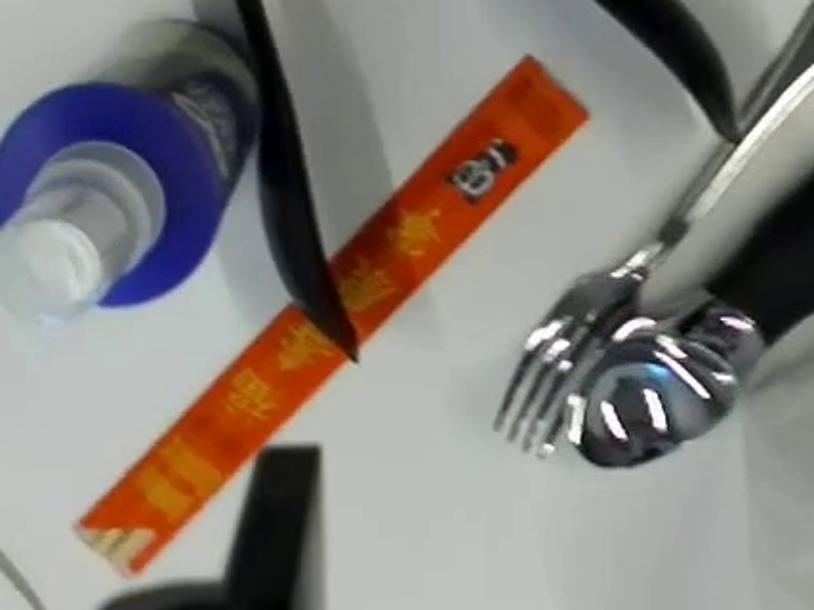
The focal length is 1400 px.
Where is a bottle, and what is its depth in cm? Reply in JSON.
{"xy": [122, 149], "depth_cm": 30.2}
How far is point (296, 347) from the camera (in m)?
0.474
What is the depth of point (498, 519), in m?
0.498
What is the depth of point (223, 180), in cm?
33.7
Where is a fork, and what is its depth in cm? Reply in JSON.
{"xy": [538, 416], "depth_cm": 47.3}
